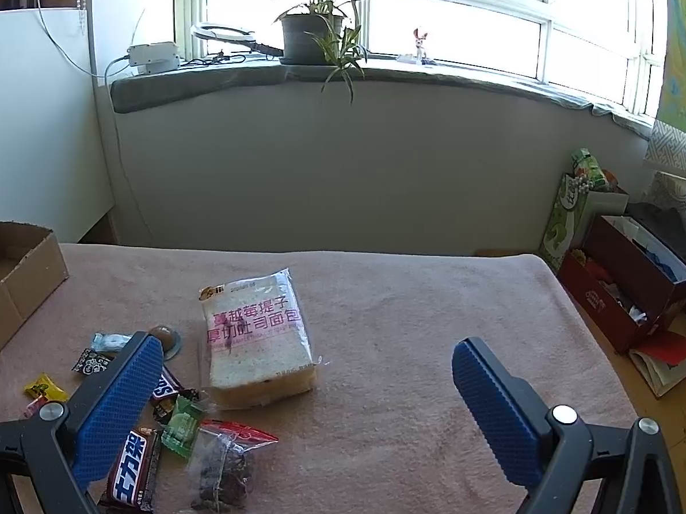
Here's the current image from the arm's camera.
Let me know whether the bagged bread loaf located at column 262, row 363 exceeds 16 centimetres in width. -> no
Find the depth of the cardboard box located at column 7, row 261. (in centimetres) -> approx. 38.3 centimetres
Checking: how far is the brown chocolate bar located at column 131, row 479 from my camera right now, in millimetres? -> approx. 162 millimetres
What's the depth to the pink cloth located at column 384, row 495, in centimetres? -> approx. 17.5 centimetres
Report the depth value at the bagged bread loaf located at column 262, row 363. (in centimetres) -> approx. 24.2 centimetres
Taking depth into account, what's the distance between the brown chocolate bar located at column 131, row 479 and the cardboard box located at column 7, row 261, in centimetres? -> approx. 41.3 centimetres
